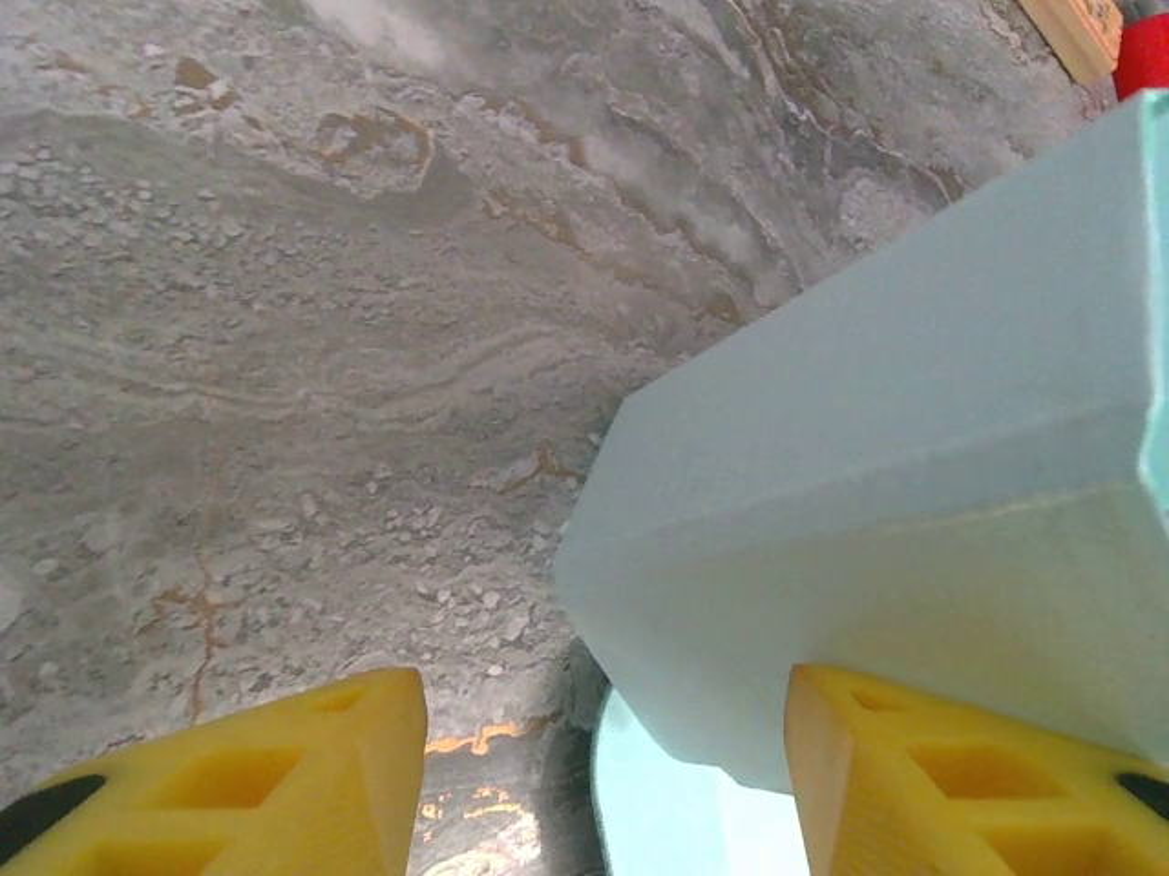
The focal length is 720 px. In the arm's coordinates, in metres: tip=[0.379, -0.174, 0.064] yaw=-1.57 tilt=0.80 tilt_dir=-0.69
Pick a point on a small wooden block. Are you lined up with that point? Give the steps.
Small wooden block: at (1082, 28)
Going straight down, the gripper lands at: (462, 658)
Gap right in the image ≈ 0.243 m
Gap up in the image ≈ 0.219 m
Image right, in the arm's axes = (cos(yaw), sin(yaw)) = (cos(-1.57), sin(-1.57)) = (0.001, -1.000)
Image up, in the arm's axes = (-sin(yaw), cos(yaw)) = (1.000, 0.001)
Move = gap right × image right + gap up × image up = 0.243 × (0.001, -1.000) + 0.219 × (1.000, 0.001) = (0.219, -0.243) m
New position = tip + move = (0.379, -0.174) + (0.219, -0.243) = (0.598, -0.417) m
Length of the move = √(0.219² + (-0.243)²) = 0.327 m
Lined up (within 0.02 m)? 0.327 ≥ 0.02, so no
